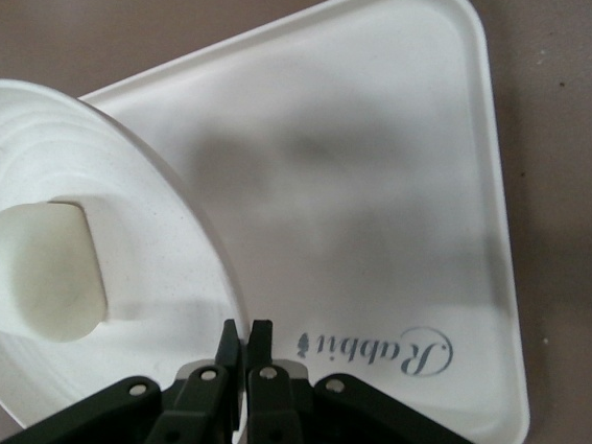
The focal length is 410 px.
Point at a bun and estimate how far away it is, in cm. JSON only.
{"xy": [33, 271], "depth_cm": 16.4}
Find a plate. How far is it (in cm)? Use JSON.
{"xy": [158, 266], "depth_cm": 17.4}
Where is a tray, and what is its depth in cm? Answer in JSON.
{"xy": [377, 205], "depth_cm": 19.6}
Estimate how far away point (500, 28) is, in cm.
15.8
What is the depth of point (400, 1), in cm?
17.1
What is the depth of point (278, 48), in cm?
20.5
